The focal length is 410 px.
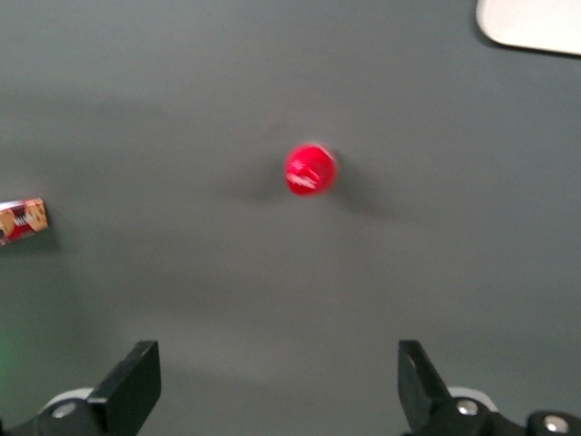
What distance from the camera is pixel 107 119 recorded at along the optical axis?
54.7 cm

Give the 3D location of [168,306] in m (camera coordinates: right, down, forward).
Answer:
(-0.178, 0.129, 0.597)

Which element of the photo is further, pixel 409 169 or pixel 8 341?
pixel 8 341

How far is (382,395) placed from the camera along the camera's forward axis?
0.591 m

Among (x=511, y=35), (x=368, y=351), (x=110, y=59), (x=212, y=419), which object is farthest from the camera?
(x=212, y=419)

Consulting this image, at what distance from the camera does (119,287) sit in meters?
0.600

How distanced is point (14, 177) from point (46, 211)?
0.216 feet

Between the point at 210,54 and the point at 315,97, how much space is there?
14.6 centimetres

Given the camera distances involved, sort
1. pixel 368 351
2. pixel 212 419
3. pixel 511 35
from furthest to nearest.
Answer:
pixel 212 419, pixel 368 351, pixel 511 35

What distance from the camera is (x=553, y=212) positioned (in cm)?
51.0

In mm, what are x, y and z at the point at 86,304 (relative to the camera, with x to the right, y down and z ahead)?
(-304, 129, 611)

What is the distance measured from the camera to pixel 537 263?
52.5cm

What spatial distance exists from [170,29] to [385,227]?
1.243ft

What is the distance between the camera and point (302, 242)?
555 mm

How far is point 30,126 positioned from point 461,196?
0.591m

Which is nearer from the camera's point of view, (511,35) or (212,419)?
(511,35)

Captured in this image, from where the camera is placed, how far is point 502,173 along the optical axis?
507 millimetres

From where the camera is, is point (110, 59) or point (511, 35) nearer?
point (511, 35)

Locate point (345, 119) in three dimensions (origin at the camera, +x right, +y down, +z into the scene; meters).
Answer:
(0.070, -0.127, 0.515)

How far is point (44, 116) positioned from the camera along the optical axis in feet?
1.820

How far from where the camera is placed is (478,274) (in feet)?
1.765

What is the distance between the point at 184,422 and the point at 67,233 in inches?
13.33

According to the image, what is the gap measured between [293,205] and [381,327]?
0.212 m
